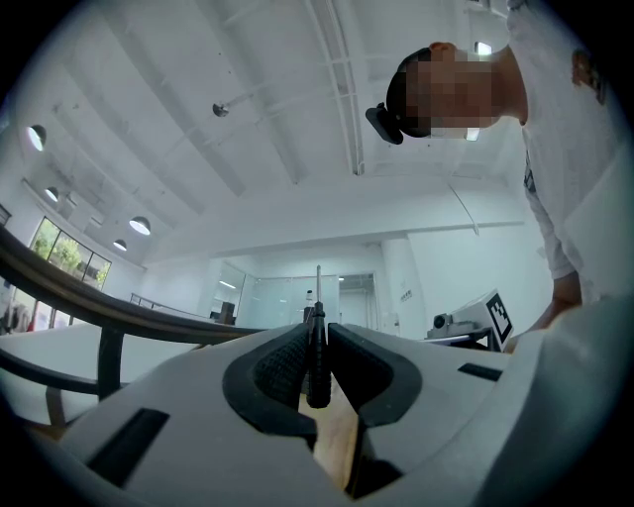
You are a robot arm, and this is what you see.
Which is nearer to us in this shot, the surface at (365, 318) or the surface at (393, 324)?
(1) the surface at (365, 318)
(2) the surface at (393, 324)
(2)
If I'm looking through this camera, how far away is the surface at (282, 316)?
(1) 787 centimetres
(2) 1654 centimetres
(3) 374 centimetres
(3)
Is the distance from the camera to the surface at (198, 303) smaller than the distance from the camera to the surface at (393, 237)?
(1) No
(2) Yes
(1)
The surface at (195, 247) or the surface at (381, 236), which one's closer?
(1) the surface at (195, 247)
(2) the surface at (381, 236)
(2)
